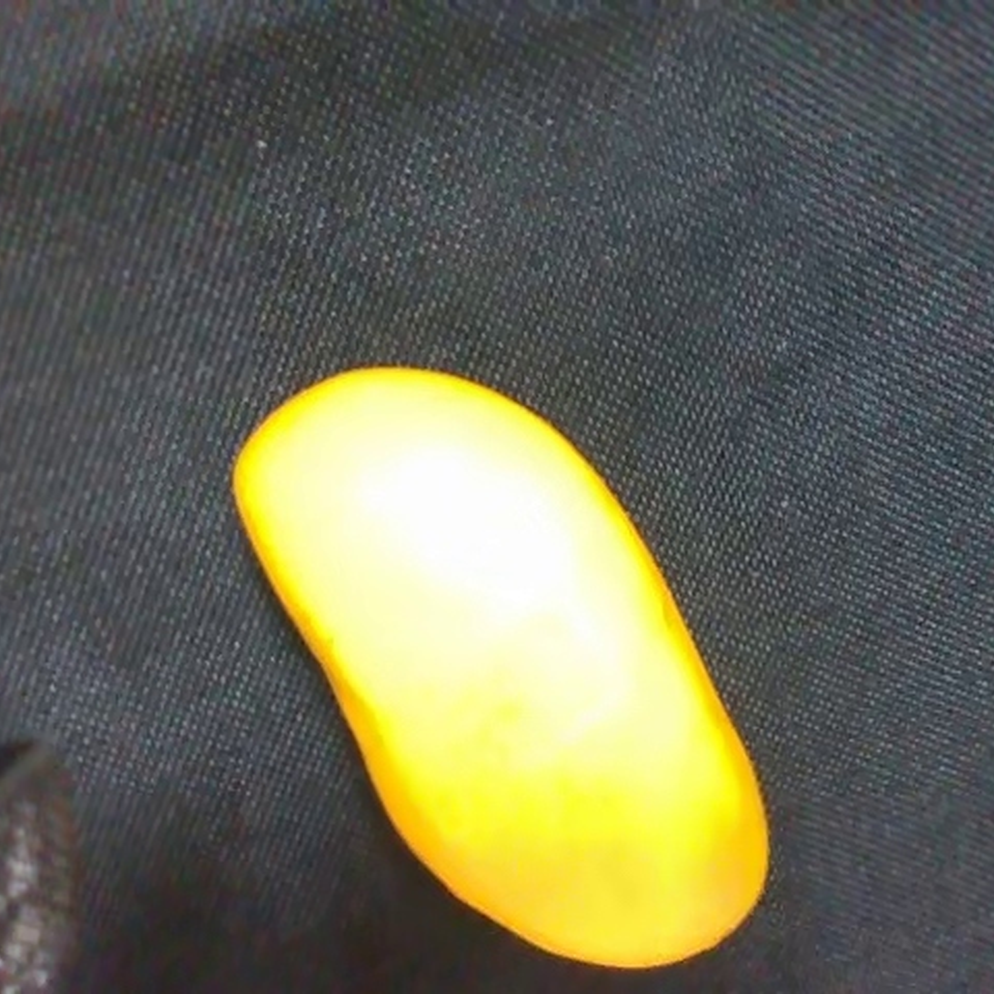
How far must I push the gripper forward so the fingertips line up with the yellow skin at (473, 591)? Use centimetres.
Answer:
7.1 centimetres
